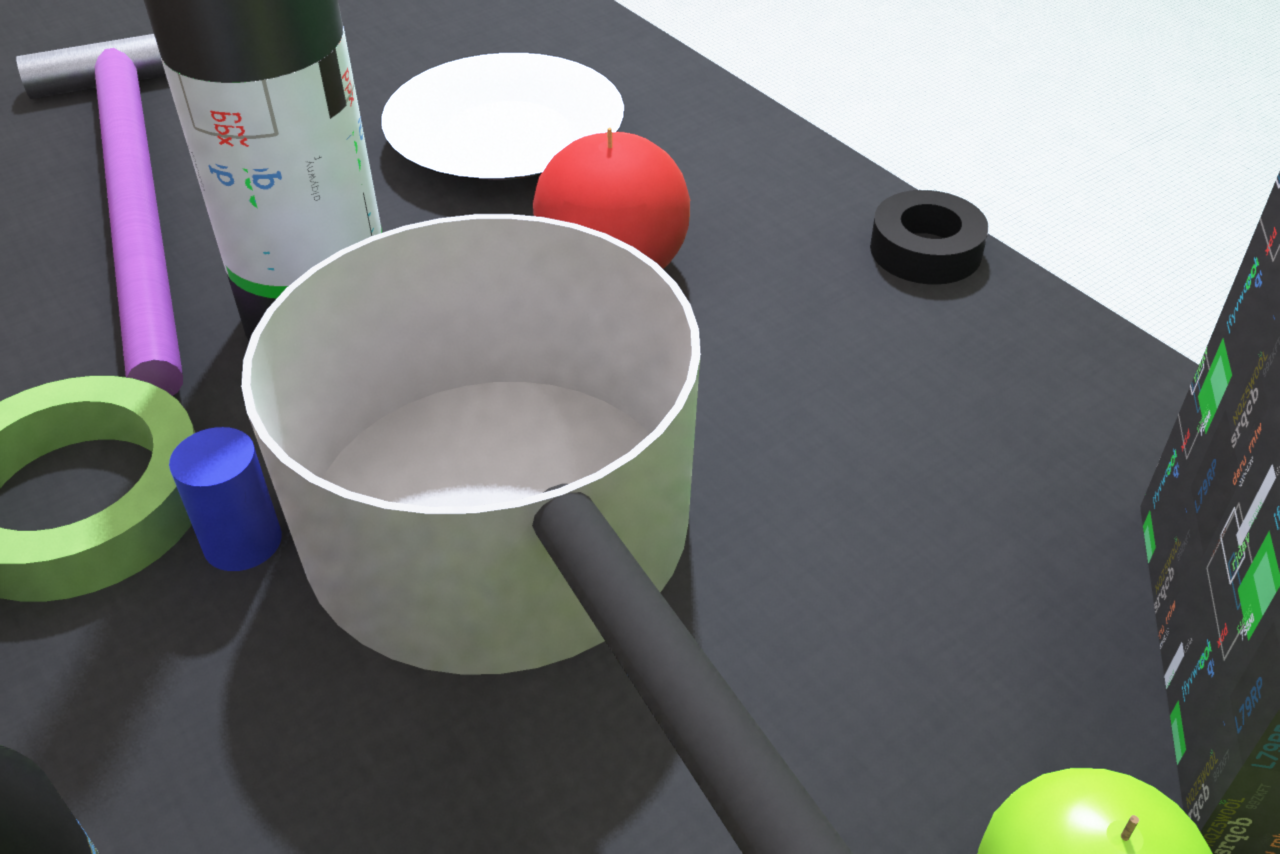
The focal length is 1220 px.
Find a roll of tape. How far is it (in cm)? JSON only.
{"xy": [926, 253], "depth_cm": 62.4}
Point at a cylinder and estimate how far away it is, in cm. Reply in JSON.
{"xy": [226, 498], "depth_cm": 47.5}
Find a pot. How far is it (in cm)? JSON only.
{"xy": [499, 414], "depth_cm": 56.3}
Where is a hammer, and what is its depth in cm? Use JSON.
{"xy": [124, 191], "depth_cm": 65.9}
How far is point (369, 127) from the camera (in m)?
0.753
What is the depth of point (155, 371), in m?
0.565
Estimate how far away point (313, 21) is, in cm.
49.3
